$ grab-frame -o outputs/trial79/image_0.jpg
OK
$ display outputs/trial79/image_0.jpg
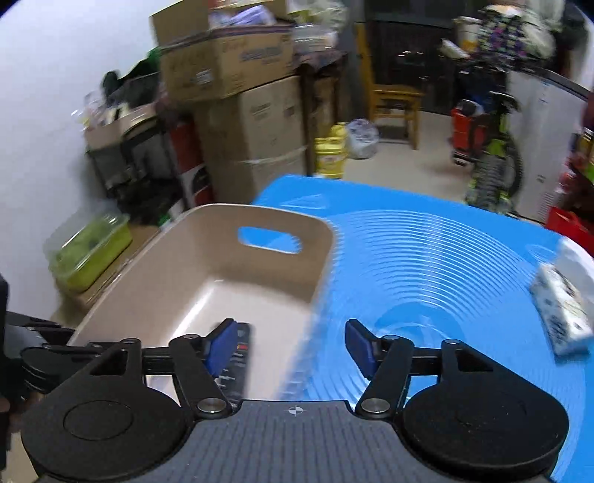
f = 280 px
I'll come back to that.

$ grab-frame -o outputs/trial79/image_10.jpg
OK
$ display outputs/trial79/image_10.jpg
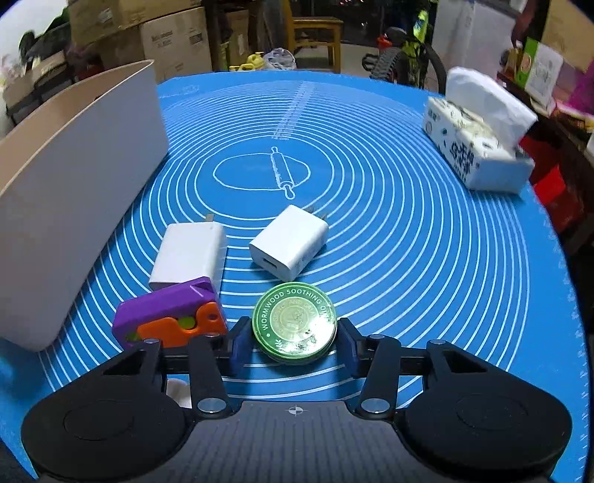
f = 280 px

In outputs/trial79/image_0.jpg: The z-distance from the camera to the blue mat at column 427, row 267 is 37.6 cm.
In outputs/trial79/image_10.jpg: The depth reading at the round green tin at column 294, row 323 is 12.9 cm.
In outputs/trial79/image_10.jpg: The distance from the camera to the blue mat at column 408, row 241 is 20.3 cm.
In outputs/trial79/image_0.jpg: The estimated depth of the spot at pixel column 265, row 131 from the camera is 91.9 cm.
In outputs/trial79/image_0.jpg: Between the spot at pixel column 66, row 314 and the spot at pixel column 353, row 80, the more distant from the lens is the spot at pixel column 353, row 80.
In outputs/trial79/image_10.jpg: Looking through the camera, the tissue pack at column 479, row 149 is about 20.7 cm away.
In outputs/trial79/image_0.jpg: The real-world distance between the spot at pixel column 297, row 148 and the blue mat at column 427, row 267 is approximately 94.0 cm.
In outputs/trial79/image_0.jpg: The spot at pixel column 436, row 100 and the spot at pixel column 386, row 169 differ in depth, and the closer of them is the spot at pixel column 386, row 169.
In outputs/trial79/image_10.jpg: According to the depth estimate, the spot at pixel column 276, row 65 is 137.9 cm from the camera.
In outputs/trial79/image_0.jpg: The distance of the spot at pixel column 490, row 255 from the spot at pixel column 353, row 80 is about 195.4 cm.
